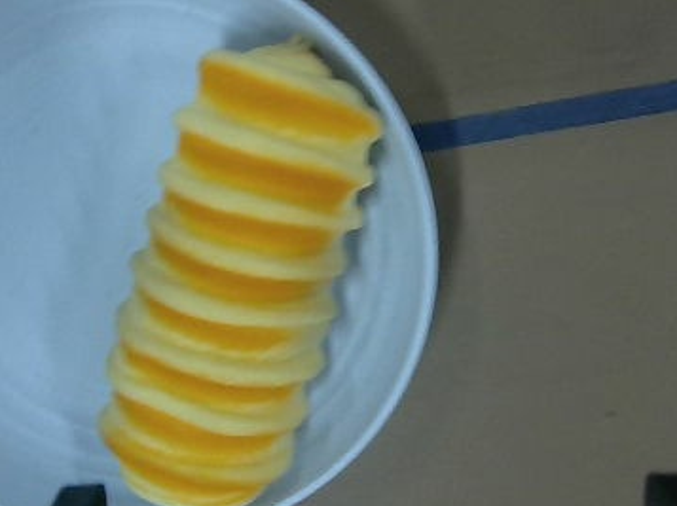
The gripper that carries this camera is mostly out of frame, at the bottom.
lateral correction for the plate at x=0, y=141	Left.
camera range to the plate	30 centimeters.
